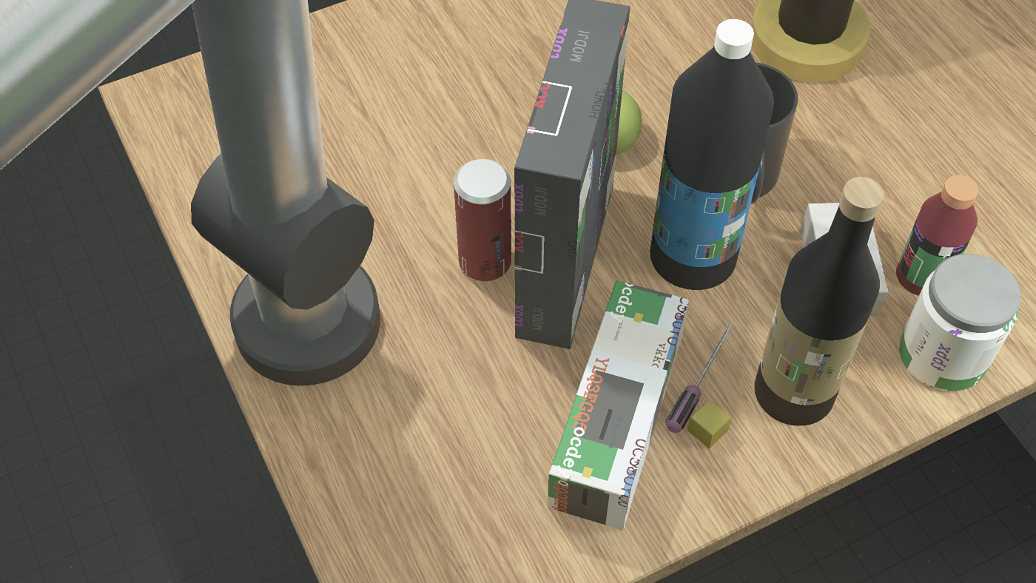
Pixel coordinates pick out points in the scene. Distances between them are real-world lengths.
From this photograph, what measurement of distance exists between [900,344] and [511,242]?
39.3 cm

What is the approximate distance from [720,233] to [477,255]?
0.23 m

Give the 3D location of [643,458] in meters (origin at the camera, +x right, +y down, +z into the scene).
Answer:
(0.112, 0.149, 1.177)

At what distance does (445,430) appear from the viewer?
122.4 cm

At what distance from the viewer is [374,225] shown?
1357mm

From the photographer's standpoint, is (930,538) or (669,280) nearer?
(669,280)

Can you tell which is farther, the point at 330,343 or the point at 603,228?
the point at 603,228

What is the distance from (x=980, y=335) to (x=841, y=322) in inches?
6.62

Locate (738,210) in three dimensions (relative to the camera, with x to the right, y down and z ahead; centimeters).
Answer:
(20.4, -7.5, 121.8)

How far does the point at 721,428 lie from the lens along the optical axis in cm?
120.0

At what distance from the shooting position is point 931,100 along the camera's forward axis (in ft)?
4.76

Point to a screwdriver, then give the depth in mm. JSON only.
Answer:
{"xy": [690, 397], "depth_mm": 1224}

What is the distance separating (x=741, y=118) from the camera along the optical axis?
111.3 centimetres

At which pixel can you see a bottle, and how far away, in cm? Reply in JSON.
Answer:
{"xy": [938, 231], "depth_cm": 122.7}

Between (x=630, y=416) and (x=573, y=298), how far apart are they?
12.2 cm

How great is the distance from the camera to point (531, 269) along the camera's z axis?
117.7 cm

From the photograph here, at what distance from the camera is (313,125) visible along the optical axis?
1033 millimetres

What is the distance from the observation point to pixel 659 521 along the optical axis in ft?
3.85
